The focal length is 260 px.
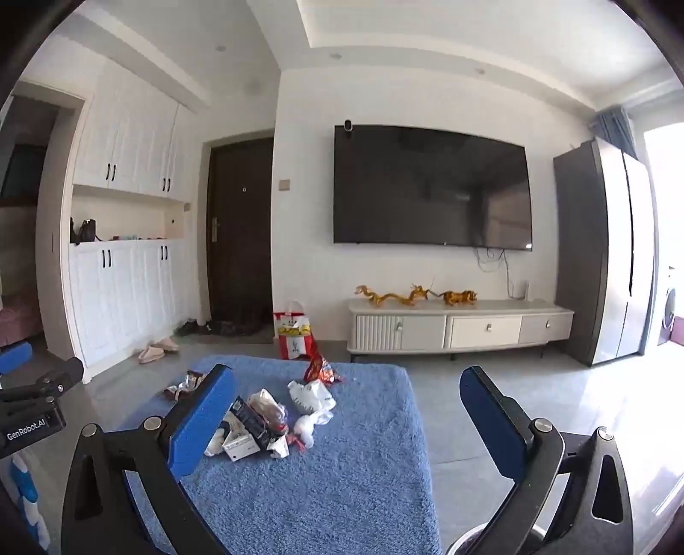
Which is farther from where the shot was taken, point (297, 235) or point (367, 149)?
point (297, 235)

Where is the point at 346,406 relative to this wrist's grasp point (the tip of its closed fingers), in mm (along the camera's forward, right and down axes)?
(394, -5, 210)

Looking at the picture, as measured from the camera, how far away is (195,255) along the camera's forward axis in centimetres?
240.1

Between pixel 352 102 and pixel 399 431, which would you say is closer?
pixel 399 431

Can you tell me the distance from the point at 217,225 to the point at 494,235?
2.65 metres

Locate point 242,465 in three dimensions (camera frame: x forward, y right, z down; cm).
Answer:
(33.0, -16.9, 28.2)

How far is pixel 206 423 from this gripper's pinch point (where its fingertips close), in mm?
75

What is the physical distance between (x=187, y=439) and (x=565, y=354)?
2.46 m

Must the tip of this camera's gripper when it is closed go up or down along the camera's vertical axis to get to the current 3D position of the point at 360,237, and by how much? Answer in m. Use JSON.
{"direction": "up", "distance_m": 0.402}

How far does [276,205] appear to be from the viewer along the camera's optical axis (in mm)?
1864

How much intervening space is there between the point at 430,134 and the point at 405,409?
185.4cm

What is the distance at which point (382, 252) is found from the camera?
6.022 ft

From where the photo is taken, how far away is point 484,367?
158.8cm

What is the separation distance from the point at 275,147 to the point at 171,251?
1415mm

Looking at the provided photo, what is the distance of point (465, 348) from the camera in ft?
5.35

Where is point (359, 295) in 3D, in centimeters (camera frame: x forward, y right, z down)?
(187.6, 8.5, 3.5)

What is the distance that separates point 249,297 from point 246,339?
594 millimetres

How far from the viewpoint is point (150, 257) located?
183.8 cm

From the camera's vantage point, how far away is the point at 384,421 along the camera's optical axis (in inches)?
18.37

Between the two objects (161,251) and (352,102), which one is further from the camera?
(161,251)

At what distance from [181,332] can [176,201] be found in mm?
1337

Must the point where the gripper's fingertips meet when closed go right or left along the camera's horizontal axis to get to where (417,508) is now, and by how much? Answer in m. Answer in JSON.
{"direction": "right", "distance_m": 0.091}

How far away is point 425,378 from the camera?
1.51 metres

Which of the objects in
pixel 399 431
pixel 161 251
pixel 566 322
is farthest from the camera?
pixel 161 251

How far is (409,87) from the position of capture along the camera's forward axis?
1607mm

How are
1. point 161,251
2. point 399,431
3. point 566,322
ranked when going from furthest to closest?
point 161,251
point 566,322
point 399,431

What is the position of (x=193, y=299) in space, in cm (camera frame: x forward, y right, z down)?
(245.1, -163.4, 9.3)
